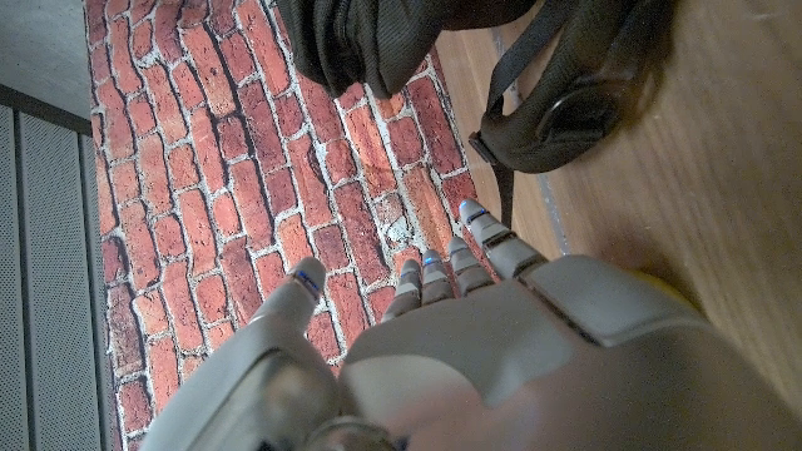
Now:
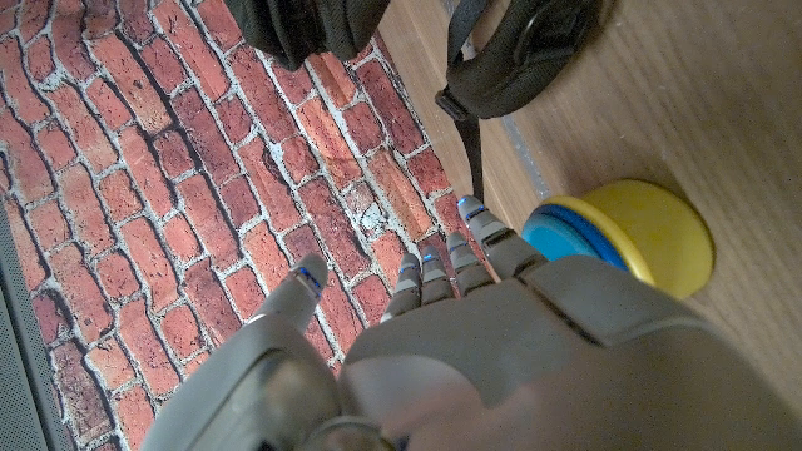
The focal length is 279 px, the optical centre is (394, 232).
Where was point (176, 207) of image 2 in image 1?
[226, 186]
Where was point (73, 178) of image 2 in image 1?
[149, 145]
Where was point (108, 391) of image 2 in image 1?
[145, 335]
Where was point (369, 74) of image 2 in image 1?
[419, 90]
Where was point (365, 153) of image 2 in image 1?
[402, 166]
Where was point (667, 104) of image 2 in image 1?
[695, 212]
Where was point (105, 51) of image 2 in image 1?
[193, 40]
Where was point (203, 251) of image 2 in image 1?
[242, 230]
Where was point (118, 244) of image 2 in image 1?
[174, 209]
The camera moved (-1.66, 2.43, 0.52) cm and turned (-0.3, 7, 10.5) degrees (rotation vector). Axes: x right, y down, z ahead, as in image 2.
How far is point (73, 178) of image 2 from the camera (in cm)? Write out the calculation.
Same point in image 1: (149, 145)
Lens distortion: small
With the camera's turn undone = (149, 145) rotated by (0.3, -7, -10.5) degrees = (66, 187)
Parallax in y = 187 - 178 = 9 px, too small to triangulate
Depth: about 56.3 cm
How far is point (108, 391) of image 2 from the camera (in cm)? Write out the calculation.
Same point in image 1: (145, 335)
Lens distortion: small, but non-square pixels can throw off triangulation
Depth: about 52.2 cm
